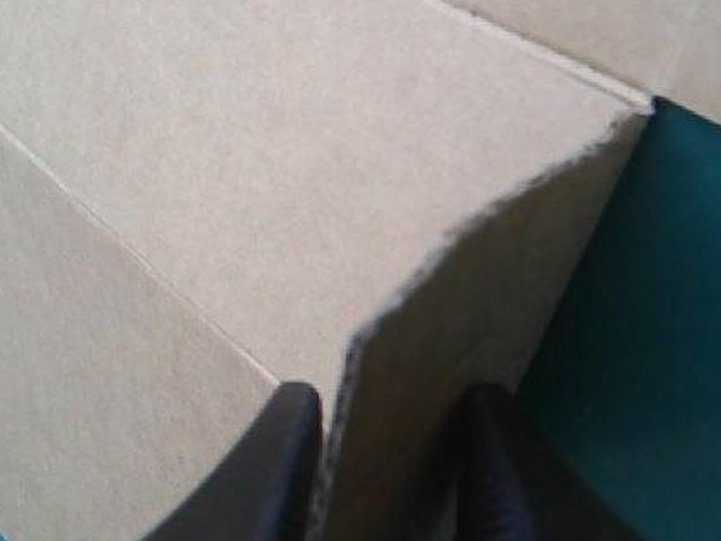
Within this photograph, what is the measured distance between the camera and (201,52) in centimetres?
21.7

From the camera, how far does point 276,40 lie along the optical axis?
197 mm

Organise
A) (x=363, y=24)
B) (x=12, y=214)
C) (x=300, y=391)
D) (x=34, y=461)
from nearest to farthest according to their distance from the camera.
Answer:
(x=300, y=391) < (x=363, y=24) < (x=12, y=214) < (x=34, y=461)

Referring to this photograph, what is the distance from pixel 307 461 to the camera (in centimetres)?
9.9

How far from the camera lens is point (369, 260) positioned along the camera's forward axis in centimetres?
19.3

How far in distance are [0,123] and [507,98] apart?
0.690ft

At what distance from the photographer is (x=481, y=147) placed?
0.164 meters

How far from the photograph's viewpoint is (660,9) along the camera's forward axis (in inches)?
5.22

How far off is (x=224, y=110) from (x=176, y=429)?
109 mm

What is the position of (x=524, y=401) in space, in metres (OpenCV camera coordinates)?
(0.035, 0.028, 0.180)

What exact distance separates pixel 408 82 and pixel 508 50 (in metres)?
0.026

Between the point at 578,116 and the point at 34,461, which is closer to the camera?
the point at 578,116

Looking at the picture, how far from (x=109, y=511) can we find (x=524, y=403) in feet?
0.713

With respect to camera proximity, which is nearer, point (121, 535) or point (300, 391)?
point (300, 391)

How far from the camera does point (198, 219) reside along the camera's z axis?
0.233 m

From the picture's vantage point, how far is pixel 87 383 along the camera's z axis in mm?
314

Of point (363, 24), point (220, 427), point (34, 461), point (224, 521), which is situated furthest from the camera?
point (34, 461)

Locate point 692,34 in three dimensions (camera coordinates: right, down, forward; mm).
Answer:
(52, -37, 130)

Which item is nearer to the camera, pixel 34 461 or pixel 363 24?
pixel 363 24

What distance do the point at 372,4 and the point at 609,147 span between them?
0.064 metres

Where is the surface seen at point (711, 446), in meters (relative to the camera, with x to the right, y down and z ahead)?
(0.062, 0.031, 0.151)

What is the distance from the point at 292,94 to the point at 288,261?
0.137ft

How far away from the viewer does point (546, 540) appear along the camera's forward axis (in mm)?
81
